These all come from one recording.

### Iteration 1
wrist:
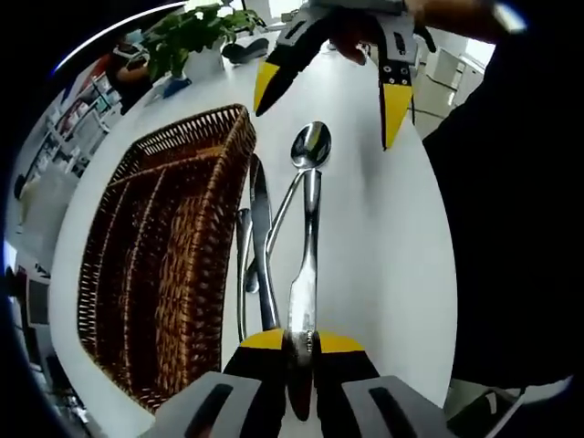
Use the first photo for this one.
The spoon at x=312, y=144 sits 193 mm from the camera.

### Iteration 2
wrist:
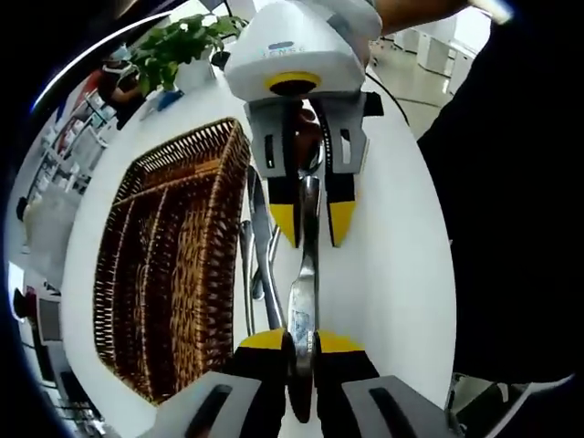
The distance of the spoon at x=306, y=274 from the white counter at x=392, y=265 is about 90 mm.
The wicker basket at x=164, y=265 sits 176 mm from the camera.
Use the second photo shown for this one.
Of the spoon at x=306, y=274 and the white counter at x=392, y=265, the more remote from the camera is the white counter.
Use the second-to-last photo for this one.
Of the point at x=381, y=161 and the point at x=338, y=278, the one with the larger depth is the point at x=381, y=161.
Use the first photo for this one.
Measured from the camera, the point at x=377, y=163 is 203 mm away.
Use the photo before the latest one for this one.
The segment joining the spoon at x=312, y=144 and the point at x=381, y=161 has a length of 85 mm.
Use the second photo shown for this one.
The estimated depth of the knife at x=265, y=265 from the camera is 184 mm.
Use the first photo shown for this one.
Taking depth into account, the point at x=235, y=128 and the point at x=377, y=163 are 163 mm apart.
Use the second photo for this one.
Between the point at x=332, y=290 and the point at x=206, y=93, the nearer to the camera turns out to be the point at x=332, y=290.
